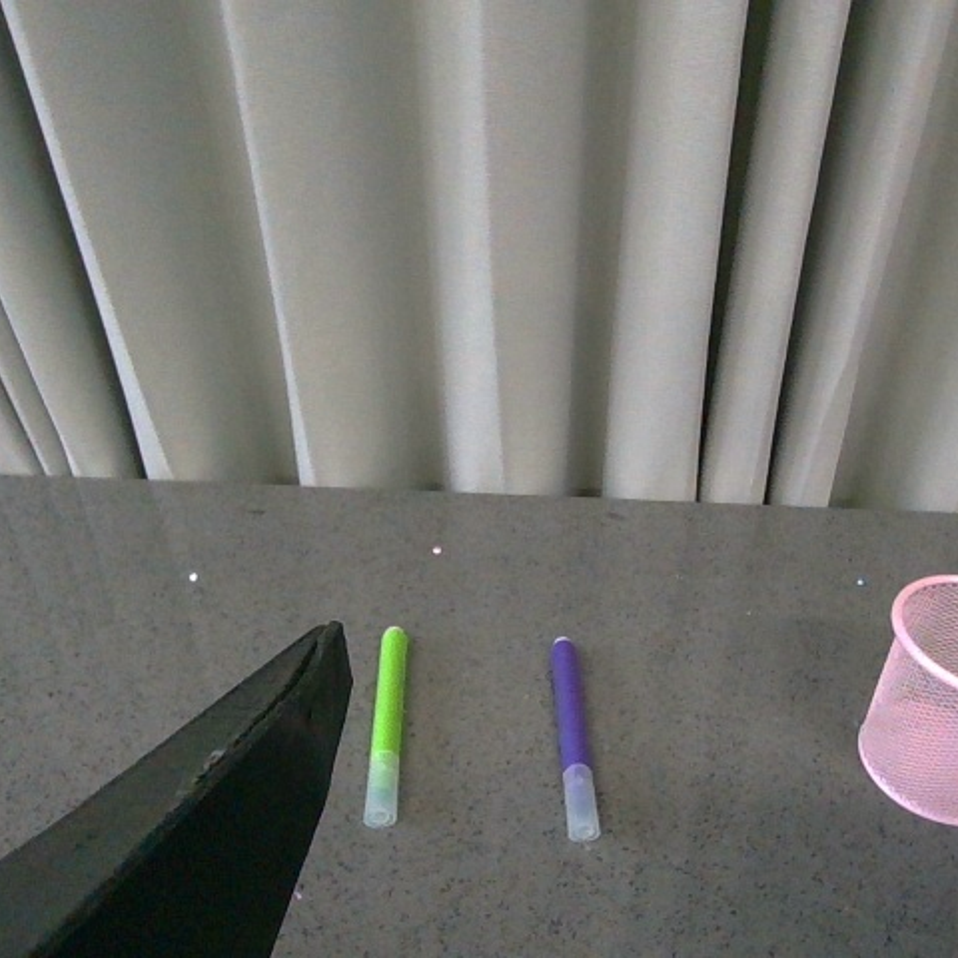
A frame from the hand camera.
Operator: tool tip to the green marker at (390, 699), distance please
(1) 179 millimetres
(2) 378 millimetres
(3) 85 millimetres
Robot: (2) 378 millimetres
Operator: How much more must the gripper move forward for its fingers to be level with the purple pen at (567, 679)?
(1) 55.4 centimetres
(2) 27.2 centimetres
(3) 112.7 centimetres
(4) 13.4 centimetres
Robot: (2) 27.2 centimetres
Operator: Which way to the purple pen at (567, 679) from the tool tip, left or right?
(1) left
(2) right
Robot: (1) left
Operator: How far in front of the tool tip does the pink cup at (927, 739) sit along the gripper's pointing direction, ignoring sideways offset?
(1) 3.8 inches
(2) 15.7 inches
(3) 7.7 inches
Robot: (3) 7.7 inches
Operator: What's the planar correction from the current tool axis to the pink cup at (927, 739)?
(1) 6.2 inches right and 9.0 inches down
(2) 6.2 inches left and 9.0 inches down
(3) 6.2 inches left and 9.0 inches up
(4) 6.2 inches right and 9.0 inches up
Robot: (1) 6.2 inches right and 9.0 inches down
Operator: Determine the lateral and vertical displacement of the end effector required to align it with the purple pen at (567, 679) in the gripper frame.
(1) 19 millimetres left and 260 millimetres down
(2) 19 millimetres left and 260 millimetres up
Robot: (1) 19 millimetres left and 260 millimetres down
